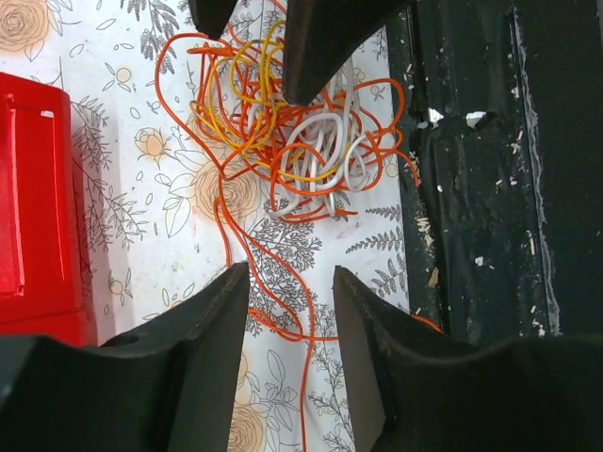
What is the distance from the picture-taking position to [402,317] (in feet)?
0.302

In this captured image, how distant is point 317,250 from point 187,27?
0.163 m

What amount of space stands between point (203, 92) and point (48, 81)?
100 millimetres

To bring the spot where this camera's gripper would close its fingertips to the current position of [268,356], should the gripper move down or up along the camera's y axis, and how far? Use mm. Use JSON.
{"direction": "down", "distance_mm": 59}

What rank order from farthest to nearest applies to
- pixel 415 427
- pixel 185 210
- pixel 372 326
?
pixel 185 210 → pixel 372 326 → pixel 415 427

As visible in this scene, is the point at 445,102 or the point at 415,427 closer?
the point at 415,427

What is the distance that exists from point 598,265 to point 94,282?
1.031 ft

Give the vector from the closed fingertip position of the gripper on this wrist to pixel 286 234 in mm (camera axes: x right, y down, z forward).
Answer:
(-3, -15, 78)

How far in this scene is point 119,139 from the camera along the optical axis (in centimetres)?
22.7

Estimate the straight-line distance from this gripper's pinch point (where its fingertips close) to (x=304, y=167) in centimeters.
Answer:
5.8

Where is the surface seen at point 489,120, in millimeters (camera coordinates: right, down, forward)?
(126, -71, 237)

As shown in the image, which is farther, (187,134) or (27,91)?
(187,134)

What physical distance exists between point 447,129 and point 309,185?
0.115 m

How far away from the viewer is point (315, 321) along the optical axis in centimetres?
22.5

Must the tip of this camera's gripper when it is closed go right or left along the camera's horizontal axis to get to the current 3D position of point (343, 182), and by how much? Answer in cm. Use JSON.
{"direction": "right", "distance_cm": 2.5}

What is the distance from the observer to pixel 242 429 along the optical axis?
0.724 ft

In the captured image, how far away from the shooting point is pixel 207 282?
22.5 centimetres

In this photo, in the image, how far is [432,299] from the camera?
23.8 centimetres

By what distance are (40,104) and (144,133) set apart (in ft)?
0.181

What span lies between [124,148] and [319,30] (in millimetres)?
166

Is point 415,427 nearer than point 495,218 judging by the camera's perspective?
Yes

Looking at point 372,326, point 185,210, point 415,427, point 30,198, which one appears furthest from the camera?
point 185,210

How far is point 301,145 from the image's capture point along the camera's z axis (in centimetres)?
16.8

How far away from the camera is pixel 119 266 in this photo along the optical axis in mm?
224

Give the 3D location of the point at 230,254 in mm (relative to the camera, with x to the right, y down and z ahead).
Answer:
(-39, 15, 226)

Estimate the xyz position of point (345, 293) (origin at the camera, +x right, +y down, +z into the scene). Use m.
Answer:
(0.017, 0.022, 0.126)

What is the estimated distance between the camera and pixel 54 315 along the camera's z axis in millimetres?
183
